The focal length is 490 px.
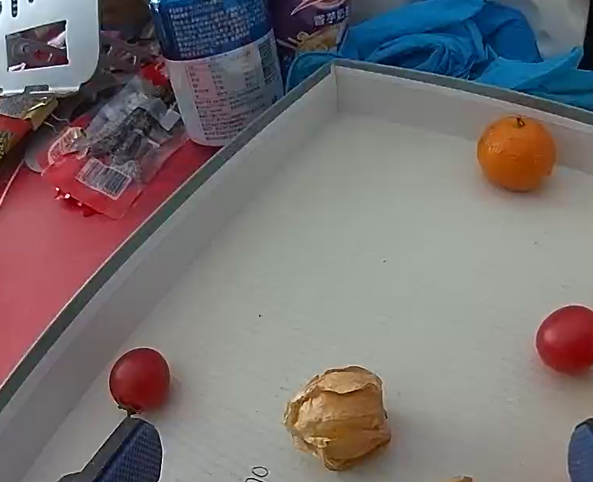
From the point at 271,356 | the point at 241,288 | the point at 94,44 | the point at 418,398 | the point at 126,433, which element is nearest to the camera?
the point at 126,433

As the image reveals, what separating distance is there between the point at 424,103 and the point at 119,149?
0.175 metres

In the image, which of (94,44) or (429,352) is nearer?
(429,352)

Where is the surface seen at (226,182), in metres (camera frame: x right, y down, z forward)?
(-0.032, -0.027, 0.217)

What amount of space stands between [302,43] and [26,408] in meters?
0.241

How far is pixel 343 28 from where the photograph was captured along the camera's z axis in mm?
281

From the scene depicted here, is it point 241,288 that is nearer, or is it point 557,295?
point 557,295

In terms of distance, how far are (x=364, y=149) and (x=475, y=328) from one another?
4.74 inches

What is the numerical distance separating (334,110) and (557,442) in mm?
212

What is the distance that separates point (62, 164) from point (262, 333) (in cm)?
17.3

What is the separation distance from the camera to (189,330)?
184 mm

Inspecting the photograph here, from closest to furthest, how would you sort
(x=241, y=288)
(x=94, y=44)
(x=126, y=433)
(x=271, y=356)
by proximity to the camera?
(x=126, y=433)
(x=271, y=356)
(x=241, y=288)
(x=94, y=44)

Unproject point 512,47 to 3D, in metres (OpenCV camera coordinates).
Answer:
(0.125, -0.119, 0.254)

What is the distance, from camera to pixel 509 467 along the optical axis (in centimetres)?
12.4

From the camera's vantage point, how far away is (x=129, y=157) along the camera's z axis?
0.272m

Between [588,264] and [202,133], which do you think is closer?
[588,264]

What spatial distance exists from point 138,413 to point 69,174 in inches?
6.25

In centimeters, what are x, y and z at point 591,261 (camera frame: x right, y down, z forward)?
(12.1, 0.7, 17.3)

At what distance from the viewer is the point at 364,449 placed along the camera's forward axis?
12.6 centimetres

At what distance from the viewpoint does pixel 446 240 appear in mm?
195

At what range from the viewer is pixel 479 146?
0.679 ft

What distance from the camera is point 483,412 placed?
0.457 feet

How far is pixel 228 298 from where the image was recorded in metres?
0.192
